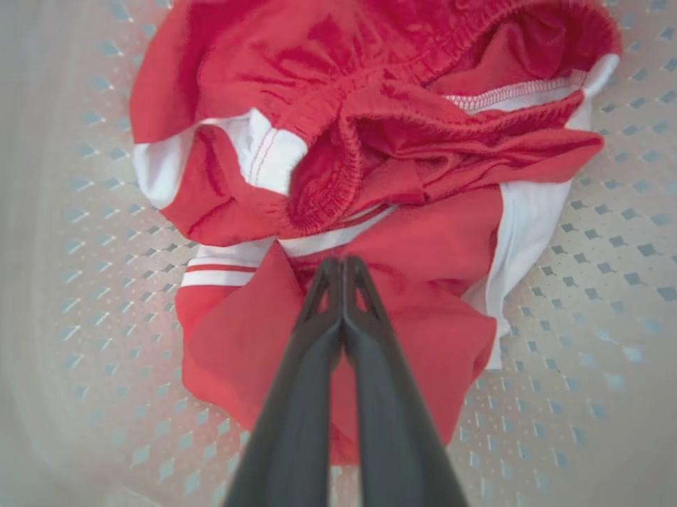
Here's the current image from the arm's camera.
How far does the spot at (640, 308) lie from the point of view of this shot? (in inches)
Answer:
4.4 inches from the camera.
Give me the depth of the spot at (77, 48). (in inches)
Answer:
Somewhere near 4.7 inches.
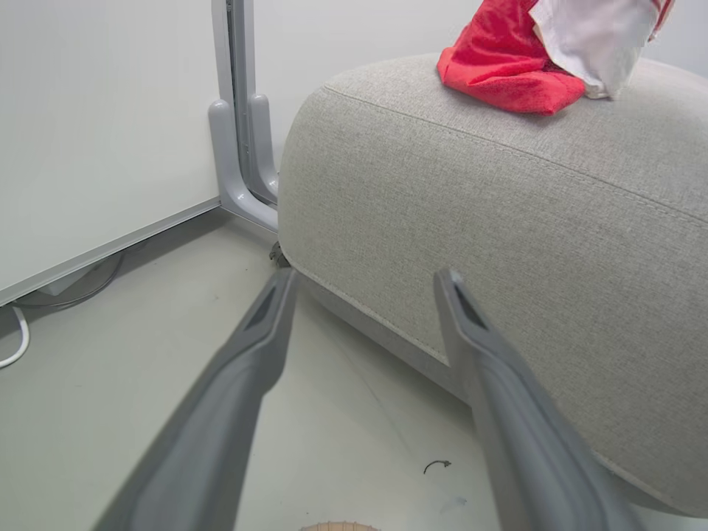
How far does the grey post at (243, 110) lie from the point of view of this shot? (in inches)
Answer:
24.3 inches from the camera.
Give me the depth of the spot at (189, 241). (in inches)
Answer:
Somewhere near 26.2 inches.
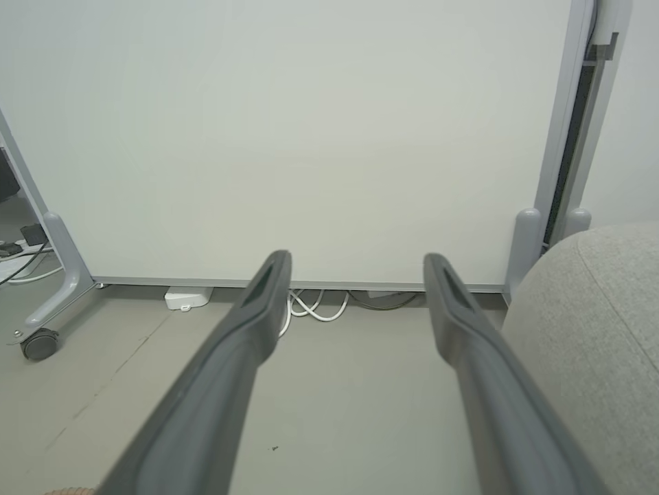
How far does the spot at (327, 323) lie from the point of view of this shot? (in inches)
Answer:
27.8 inches from the camera.
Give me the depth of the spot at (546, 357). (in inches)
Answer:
Somewhere near 9.7 inches.
